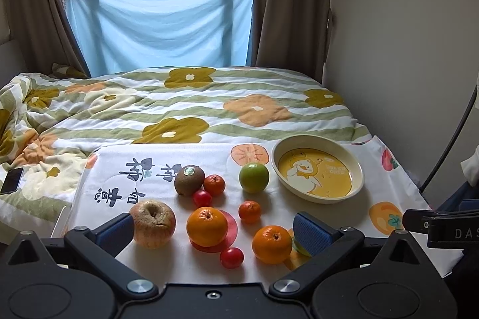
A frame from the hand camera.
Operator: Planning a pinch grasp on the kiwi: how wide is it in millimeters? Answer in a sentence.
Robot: In reality, the kiwi is 46 mm wide.
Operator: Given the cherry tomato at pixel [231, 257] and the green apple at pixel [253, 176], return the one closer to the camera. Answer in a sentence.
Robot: For the cherry tomato at pixel [231, 257] versus the green apple at pixel [253, 176], closer to the camera is the cherry tomato.
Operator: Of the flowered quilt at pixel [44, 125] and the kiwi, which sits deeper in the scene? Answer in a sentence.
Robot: Ranking the flowered quilt and the kiwi by depth, the farther comes out as the flowered quilt.
